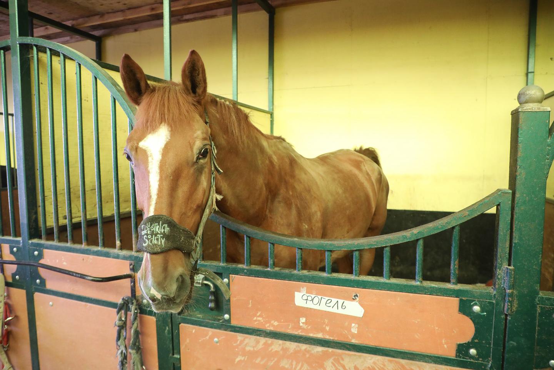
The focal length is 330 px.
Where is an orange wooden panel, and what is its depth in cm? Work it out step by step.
Pixel: (368, 329)
Opposite edges: (232, 299), (473, 330)
Apparent span = √((473 − 232)² + (330 − 299)²) = 243 px
Physical span ≈ 71.0 cm
Distance = focal length × physical span ÷ apparent span = 330 × 71.0 ÷ 243 = 96.4 cm
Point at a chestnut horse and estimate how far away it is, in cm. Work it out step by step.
Pixel: (242, 181)
Opposite edges: (127, 139), (379, 232)
Apparent span = √((379 − 127)² + (232 − 139)²) = 269 px
Physical span ≈ 99.1 cm
Distance = focal length × physical span ÷ apparent span = 330 × 99.1 ÷ 269 = 121.6 cm
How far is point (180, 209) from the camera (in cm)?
92.1
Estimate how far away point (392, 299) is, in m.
0.948
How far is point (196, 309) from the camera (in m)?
1.165
